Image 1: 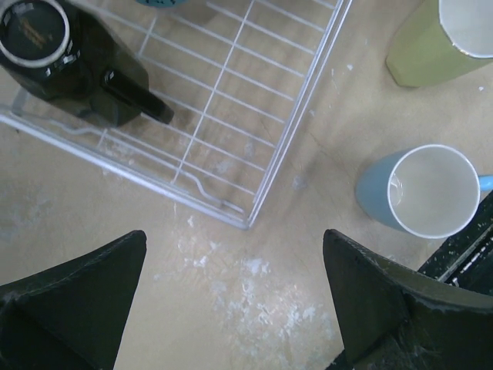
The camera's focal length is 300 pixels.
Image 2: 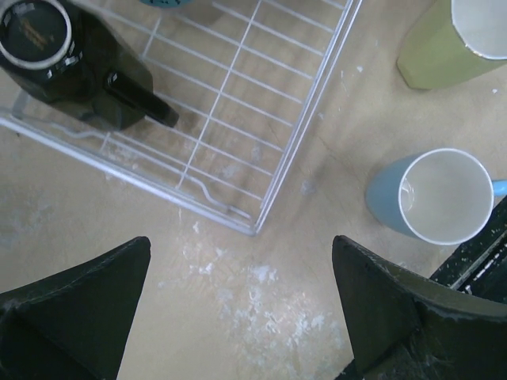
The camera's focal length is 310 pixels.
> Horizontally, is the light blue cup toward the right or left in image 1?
Right.
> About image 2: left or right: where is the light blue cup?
Right.
